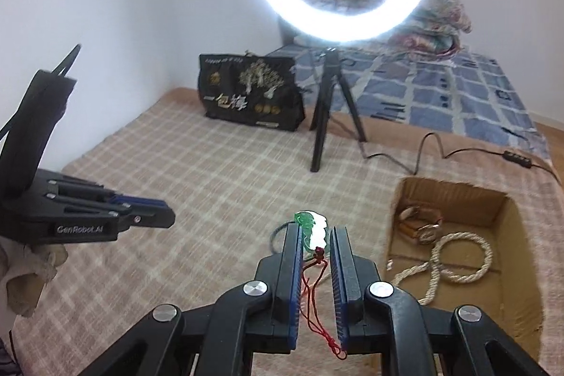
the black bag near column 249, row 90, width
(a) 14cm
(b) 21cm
(a) 14cm
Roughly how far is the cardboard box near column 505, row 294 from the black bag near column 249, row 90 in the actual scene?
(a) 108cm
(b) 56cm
(b) 56cm
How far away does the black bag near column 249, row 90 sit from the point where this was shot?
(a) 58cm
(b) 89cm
(a) 58cm
